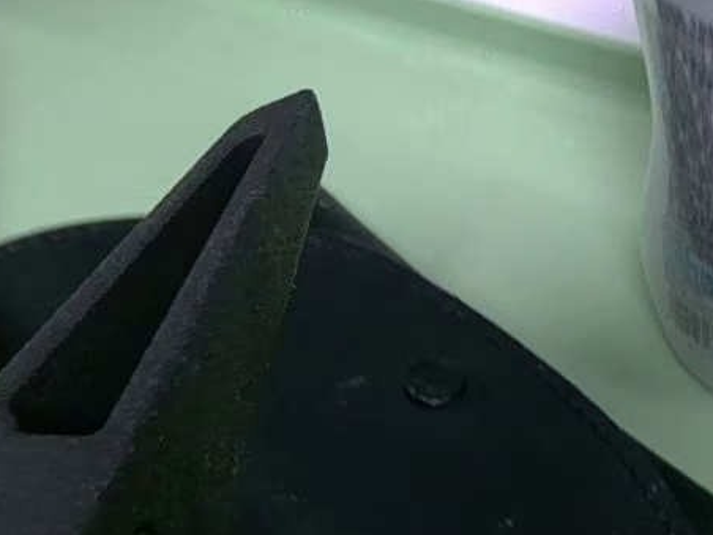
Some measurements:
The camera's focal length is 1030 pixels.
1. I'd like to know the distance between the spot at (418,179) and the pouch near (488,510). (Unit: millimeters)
101 millimeters
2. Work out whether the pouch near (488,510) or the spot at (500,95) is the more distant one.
the spot at (500,95)
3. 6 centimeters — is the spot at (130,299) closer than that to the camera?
no
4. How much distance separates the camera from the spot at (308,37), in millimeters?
281 millimeters
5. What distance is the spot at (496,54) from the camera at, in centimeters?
25.8 centimeters
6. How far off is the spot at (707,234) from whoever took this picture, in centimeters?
15.1 centimeters
